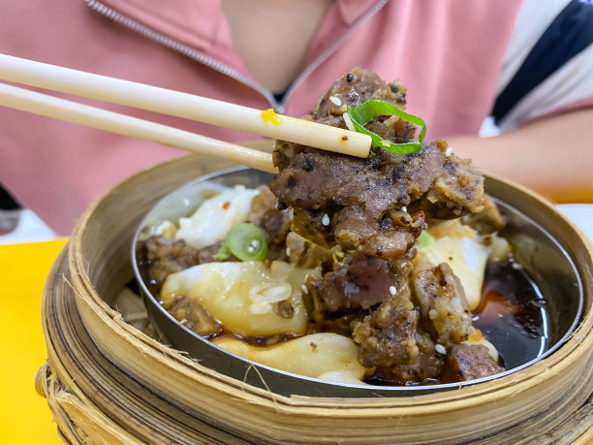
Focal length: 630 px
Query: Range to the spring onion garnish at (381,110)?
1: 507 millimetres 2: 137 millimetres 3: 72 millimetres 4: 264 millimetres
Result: 2
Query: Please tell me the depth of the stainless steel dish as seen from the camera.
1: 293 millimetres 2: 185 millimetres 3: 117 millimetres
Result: 2
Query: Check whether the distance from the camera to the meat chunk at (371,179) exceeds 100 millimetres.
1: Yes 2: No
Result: 1
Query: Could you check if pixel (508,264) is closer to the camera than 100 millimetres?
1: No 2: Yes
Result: 1
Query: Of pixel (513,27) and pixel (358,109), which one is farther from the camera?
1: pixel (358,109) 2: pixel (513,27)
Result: 2
